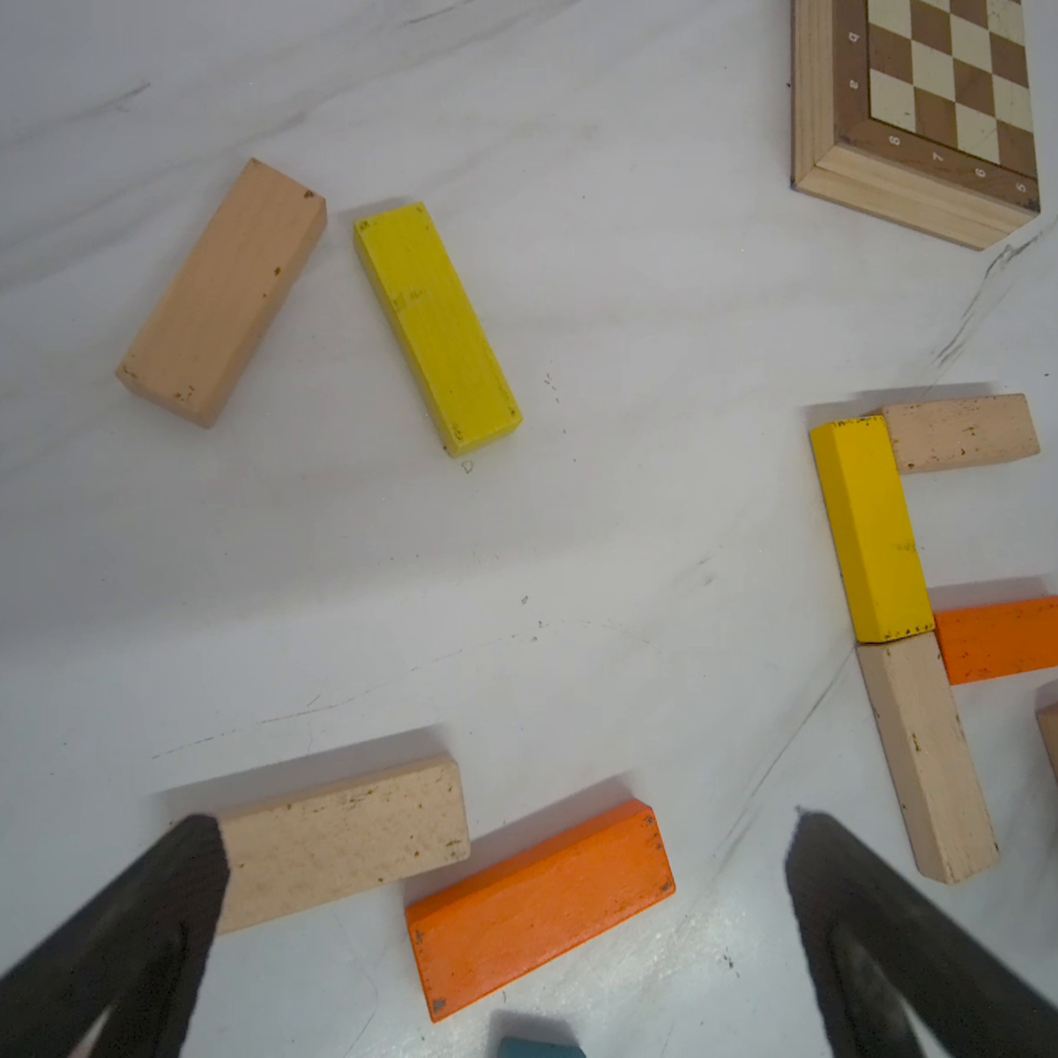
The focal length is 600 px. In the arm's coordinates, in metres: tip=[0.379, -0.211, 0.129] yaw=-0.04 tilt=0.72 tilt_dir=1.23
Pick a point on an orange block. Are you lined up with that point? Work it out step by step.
Orange block: at (544, 901)
Where the gripper would land, going straight down: (424, 745)
Offset right in the image ≈ 0.039 m
Offset up in the image ≈ -0.044 m
Image right, in the arm's axes = (cos(yaw), sin(yaw)) = (cos(-0.04), sin(-0.04)) = (0.999, -0.040)
Image up, in the arm's axes = (-sin(yaw), cos(yaw)) = (0.040, 0.999)
Move = offset right · image right + offset up · image up = 0.039 · (0.999, -0.040) + (-0.044) · (0.040, 0.999) = (0.037, -0.046) m
Goal = tip + move = (0.379, -0.211) + (0.037, -0.046) = (0.416, -0.257) m
Length of the move = √(0.037² + (-0.046)²) = 0.059 m
Lined up (within 0.02 m)? 0.059 ≥ 0.02, so no
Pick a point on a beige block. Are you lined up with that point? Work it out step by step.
Beige block: at (315, 846)
Where the gripper would land, going straight down: (424, 745)
Offset right in the image ≈ -0.034 m
Offset up in the image ≈ -0.024 m
Image right, in the arm's axes = (cos(yaw), sin(yaw)) = (cos(-0.04), sin(-0.04)) = (0.999, -0.040)
Image up, in the arm's axes = (-sin(yaw), cos(yaw)) = (0.040, 0.999)
Move = offset right · image right + offset up · image up = -0.034 · (0.999, -0.040) + (-0.024) · (0.040, 0.999) = (-0.035, -0.023) m
Goal = tip + move = (0.379, -0.211) + (-0.035, -0.023) = (0.344, -0.234) m
Length of the move = √((-0.035)² + (-0.023)²) = 0.042 m
Lined up (within 0.02 m)? 0.042 ≥ 0.02, so no
